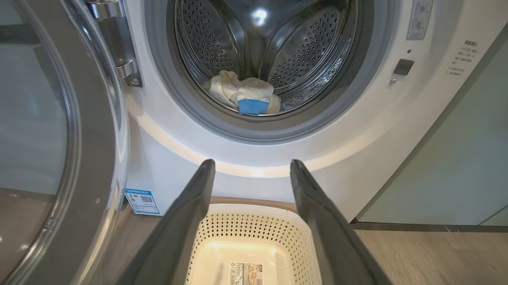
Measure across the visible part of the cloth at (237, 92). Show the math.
Actual size ≈ 18.6 cm
Opposite edges: (204, 83), (280, 104)
Size in pixels = √((280 - 204)² + (104 - 83)²) = 79 px
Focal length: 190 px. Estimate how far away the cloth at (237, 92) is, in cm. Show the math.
Depth = focal length · actual size / size in pixels = 190 · 18.6 / 79 = 44.7 cm
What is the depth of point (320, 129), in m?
0.360
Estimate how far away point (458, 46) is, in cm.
24.3
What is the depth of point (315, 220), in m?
0.071
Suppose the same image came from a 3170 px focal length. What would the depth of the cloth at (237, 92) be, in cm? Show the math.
Depth = focal length · actual size / size in pixels = 3170 · 18.6 / 79 = 746.4 cm
